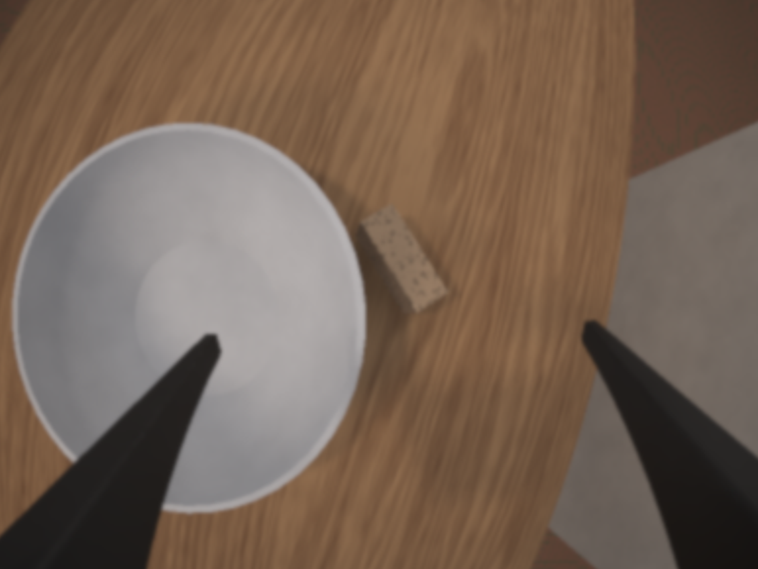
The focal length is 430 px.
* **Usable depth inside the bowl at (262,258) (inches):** 3.0 in
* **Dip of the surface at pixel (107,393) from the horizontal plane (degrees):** 50 deg
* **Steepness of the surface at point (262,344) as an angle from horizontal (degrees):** 1 deg
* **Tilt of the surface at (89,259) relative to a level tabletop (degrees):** 53 deg
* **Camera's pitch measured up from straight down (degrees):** 8 deg
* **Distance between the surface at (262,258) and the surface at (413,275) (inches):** 3.9 in
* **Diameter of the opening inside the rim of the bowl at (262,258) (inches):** 7.7 in
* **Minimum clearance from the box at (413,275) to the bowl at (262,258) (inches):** 0.7 in
